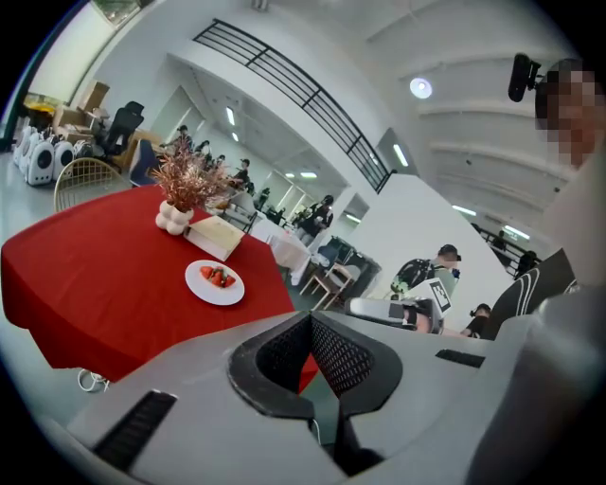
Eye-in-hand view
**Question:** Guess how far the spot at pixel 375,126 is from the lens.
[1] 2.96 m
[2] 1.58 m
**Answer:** 1

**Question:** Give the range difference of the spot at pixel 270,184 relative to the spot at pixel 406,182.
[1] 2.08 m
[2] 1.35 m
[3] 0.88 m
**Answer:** 2

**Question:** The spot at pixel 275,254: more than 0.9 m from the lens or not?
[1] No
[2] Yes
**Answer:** 2

